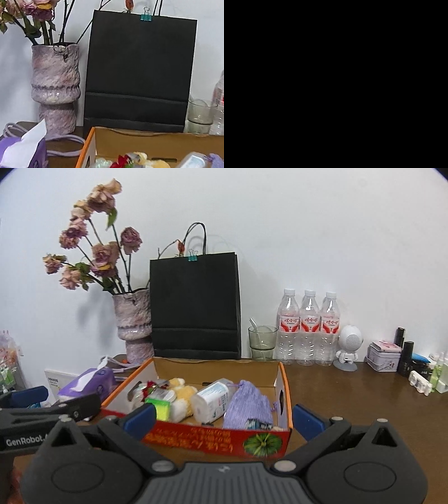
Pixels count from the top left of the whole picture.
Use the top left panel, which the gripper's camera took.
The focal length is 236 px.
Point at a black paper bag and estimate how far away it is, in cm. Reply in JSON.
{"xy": [139, 73], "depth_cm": 54.7}
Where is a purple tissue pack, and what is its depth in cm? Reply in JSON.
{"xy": [11, 166], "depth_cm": 30.7}
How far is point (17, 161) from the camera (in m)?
0.314
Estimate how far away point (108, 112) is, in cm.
56.7
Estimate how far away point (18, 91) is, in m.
0.663
